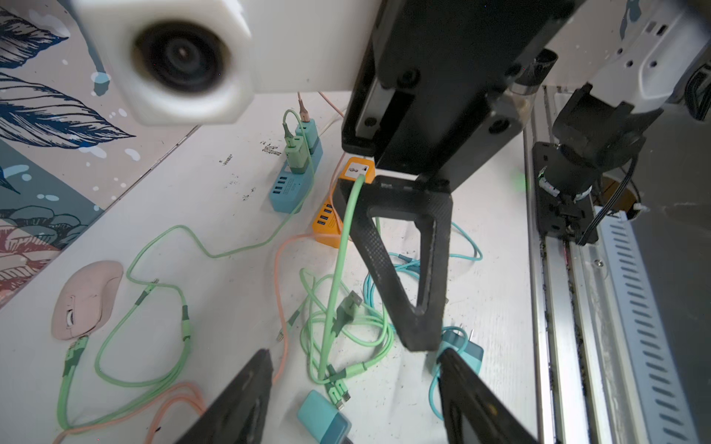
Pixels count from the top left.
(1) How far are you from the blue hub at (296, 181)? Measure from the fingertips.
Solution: 14.2 inches.
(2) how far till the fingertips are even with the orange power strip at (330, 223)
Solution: 10.4 inches.
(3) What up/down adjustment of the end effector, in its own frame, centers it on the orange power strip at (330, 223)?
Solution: Down: 3.4 inches.
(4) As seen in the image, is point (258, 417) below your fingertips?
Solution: Yes.
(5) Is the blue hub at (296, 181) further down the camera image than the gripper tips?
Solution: No.
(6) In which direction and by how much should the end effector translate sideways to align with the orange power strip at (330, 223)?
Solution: Left: 1.3 inches.
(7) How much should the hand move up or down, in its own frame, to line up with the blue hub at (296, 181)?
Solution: Down: 2.1 inches.
